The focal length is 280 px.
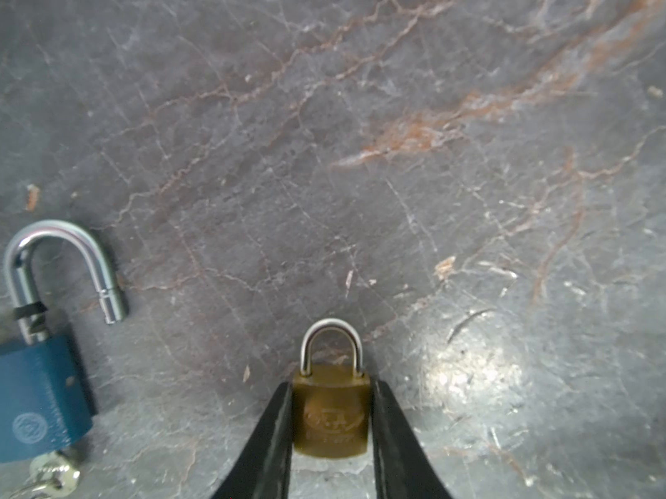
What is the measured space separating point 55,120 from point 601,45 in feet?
0.556

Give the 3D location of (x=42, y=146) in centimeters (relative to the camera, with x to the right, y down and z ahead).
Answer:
(-9.8, -3.2, 9.2)

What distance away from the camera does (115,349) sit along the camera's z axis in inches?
4.03

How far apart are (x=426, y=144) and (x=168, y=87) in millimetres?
83

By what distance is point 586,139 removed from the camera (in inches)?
3.26

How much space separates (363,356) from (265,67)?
0.093m

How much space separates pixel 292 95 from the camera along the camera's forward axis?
0.279 ft

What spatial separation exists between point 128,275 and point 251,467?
74 mm

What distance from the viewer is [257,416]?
10.3 centimetres

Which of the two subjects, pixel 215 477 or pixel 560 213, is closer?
pixel 560 213

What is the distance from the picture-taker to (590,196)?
8.5 cm

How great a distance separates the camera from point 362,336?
0.316ft

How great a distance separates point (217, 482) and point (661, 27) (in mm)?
199

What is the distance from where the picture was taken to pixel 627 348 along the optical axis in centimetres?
9.2

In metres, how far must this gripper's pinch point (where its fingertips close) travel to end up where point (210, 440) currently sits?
0.049

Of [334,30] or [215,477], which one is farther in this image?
[215,477]

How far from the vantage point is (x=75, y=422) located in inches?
3.86

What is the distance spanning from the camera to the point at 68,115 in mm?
89

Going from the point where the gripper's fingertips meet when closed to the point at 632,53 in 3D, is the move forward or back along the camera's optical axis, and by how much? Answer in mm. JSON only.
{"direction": "back", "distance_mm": 17}

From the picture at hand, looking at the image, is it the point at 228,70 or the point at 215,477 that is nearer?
the point at 228,70

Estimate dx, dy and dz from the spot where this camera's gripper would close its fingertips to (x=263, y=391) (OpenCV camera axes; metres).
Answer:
(-0.023, 0.000, 0.006)

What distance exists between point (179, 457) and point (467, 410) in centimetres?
10.8

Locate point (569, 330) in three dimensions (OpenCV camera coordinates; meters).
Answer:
(0.077, 0.025, 0.092)

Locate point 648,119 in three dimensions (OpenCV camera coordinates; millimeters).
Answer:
(92, -36, 81)

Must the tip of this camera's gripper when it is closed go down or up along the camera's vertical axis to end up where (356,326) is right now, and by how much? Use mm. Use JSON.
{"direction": "up", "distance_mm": 24}
